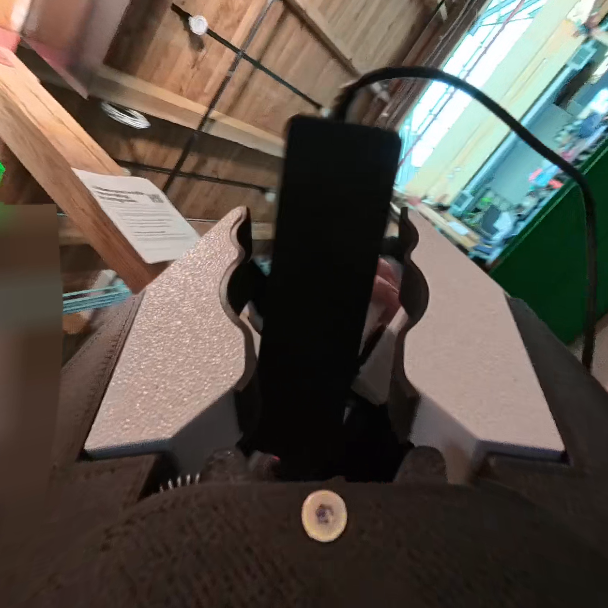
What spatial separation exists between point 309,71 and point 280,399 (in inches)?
178.76

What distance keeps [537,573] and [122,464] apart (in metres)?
0.057

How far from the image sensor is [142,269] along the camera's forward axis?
1160mm

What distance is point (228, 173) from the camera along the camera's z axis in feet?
14.130

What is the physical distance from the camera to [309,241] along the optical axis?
6.39 inches

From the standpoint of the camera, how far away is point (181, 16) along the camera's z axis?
2566 mm

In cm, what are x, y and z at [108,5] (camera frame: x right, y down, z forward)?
(-74.1, -113.7, 135.4)

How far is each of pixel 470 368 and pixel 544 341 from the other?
1.9 cm

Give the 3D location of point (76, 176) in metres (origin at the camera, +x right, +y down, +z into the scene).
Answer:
(-0.723, -0.418, 1.234)

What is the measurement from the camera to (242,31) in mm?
2990

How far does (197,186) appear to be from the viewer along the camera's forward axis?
4.138 m

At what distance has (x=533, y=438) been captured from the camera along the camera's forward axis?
0.065 m

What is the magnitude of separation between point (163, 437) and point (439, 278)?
0.223ft

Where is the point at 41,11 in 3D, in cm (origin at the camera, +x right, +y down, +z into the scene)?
(-112.1, -125.2, 154.4)

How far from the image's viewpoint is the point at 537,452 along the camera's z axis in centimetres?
6.3

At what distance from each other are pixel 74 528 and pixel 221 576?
23mm

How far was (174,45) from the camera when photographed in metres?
2.707

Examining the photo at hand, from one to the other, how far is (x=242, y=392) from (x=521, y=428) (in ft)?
0.157
